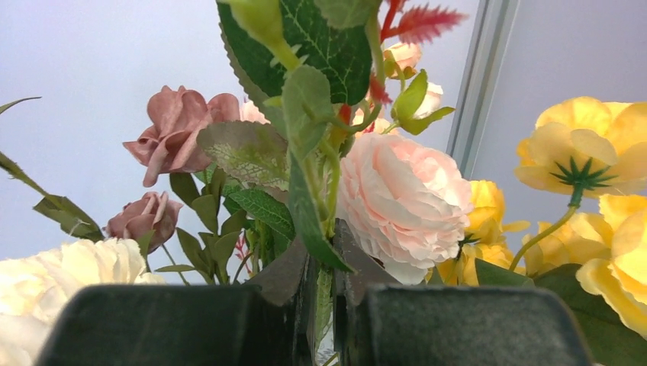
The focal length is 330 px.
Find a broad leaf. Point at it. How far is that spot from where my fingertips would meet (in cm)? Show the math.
Where the fingertips would meet: pixel (324, 227), depth ≈ 14.9 cm
Broad leaf: pixel (246, 146), depth ≈ 9.8 cm
Ahead = object depth − fingertip depth = 9.8 − 14.9 = -5.1 cm
Right of the fingertips ≈ -2.3 cm
Down from the fingertips ≈ -3.0 cm
Distance = √(ahead² + right² + down²) = √((-5.1)² + (-2.3)² + (-3.0)²) = 6.3 cm
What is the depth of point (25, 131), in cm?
36.4
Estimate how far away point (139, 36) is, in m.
0.352
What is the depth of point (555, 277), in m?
0.128
